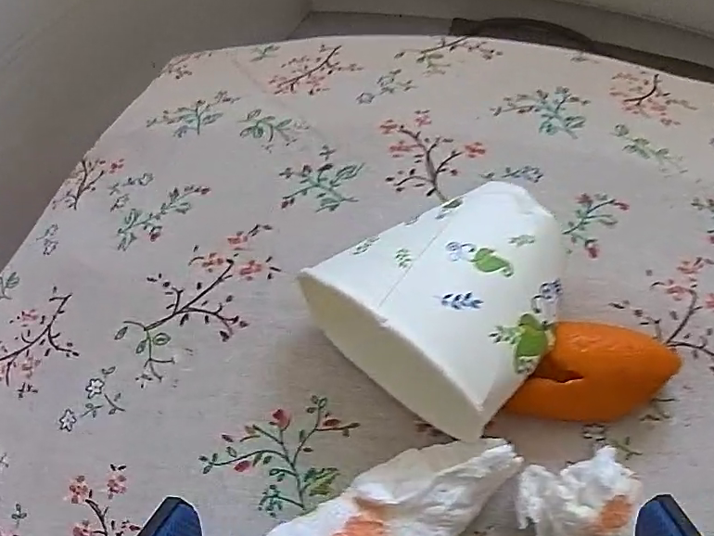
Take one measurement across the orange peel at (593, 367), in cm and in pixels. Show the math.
Physical size ≈ 3.7 cm
Endpoints: (586, 424), (600, 323)
Size in pixels = √((600 - 586)² + (424 - 323)²) = 102 px
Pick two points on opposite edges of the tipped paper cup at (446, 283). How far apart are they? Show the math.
Physical size ≈ 6.9 cm
Endpoints: (384, 231), (539, 361)
Size in pixels = √((539 - 384)² + (361 - 231)²) = 202 px
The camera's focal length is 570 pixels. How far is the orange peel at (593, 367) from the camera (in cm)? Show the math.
Distance from the camera = focal length × physical size / size in pixels = 570 × 3.7 / 102 = 20.7 cm
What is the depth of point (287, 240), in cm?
24.3
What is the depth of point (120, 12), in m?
0.442
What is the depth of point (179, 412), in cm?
20.7
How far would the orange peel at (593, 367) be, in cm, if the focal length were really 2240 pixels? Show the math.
Distance from the camera = focal length × physical size / size in pixels = 2240 × 3.7 / 102 = 81.3 cm
